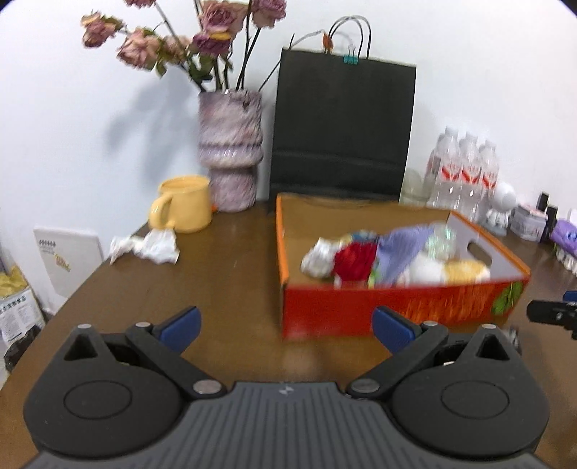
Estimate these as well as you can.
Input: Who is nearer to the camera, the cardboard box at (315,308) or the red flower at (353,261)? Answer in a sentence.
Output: Comparing how far the cardboard box at (315,308) and the red flower at (353,261) are from the camera, the nearer is the cardboard box.
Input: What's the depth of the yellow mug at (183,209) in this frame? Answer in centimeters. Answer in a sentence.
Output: In this image, the depth of the yellow mug at (183,209) is roughly 42.3 centimeters.
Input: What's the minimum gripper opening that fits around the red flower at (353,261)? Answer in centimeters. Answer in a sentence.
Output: The breadth of the red flower at (353,261) is about 4.2 centimeters.
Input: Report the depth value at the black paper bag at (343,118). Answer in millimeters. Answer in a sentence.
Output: The estimated depth of the black paper bag at (343,118) from the camera is 439 millimeters.
